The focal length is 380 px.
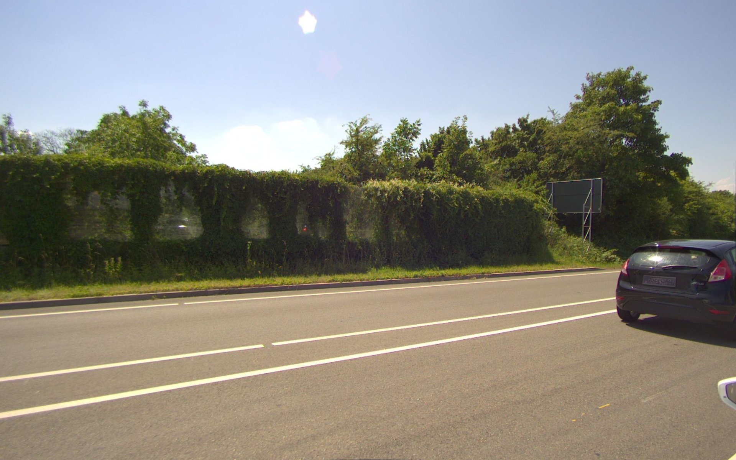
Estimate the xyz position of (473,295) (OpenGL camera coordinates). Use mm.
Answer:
(2375, -1393, -8761)

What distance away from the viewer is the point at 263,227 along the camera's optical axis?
41.2ft

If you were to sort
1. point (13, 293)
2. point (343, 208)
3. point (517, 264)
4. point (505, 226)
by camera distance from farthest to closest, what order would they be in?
1. point (505, 226)
2. point (517, 264)
3. point (343, 208)
4. point (13, 293)

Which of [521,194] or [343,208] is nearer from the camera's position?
[343,208]

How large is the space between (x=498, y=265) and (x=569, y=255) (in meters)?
8.16

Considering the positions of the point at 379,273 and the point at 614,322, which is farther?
the point at 379,273

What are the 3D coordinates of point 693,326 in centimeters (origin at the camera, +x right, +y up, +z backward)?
(428, -119, -501)

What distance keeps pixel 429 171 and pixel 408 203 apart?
7.53m

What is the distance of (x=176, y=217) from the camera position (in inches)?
446

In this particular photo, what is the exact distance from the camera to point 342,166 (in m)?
19.9

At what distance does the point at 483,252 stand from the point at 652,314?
10.9m

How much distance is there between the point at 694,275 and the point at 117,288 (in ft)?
32.9

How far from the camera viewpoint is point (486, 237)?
16976 mm

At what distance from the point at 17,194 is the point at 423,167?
19399 mm

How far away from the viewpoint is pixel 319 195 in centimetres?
1321

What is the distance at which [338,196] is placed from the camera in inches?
521

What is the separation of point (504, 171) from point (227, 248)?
68.1 feet

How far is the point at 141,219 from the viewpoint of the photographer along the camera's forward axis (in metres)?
10.6

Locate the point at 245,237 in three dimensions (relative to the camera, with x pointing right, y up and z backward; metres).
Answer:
(-3.77, -0.14, -11.37)

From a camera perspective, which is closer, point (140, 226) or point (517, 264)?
point (140, 226)

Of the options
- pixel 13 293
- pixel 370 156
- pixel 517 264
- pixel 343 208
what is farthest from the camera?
pixel 370 156

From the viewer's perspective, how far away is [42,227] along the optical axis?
9.55 metres

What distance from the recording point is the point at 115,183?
34.2 feet
